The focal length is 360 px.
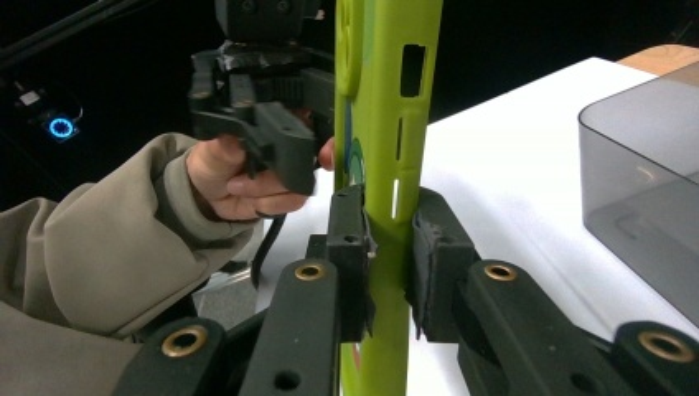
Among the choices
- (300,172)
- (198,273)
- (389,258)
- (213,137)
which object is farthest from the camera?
(198,273)

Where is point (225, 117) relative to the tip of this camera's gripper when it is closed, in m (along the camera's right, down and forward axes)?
(-0.064, -0.042, 0.047)

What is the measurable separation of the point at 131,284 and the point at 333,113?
240mm

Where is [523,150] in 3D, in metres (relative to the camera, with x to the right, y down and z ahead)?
(0.193, -0.051, 0.396)

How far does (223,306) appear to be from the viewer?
4.261 ft

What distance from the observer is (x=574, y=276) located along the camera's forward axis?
0.260 meters

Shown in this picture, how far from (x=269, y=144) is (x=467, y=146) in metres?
0.353

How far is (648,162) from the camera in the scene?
0.626ft

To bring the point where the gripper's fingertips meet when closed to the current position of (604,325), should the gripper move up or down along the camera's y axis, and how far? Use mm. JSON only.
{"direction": "down", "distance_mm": 75}

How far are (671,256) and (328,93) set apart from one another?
215 mm

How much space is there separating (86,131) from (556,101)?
105.1cm

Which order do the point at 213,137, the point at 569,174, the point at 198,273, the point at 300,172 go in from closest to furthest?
the point at 300,172, the point at 213,137, the point at 198,273, the point at 569,174

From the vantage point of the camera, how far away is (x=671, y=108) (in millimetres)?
255

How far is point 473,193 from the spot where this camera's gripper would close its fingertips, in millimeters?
286

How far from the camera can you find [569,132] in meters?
0.389

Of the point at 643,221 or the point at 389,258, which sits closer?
the point at 389,258

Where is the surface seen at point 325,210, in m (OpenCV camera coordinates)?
(-0.029, 0.016, 0.448)

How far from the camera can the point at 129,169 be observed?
0.292m

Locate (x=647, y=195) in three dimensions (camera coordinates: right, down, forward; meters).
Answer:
(0.170, -0.001, 0.202)

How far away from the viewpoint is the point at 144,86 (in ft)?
2.966

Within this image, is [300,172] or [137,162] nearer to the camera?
[300,172]

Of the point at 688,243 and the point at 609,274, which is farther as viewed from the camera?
the point at 609,274

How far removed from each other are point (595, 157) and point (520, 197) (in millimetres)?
112

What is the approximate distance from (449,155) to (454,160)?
15 millimetres

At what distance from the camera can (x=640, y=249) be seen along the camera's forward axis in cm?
22.8

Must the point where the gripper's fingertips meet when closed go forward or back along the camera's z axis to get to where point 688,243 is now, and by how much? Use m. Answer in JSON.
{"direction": "forward", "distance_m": 0.075}

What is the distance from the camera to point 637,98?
246 millimetres
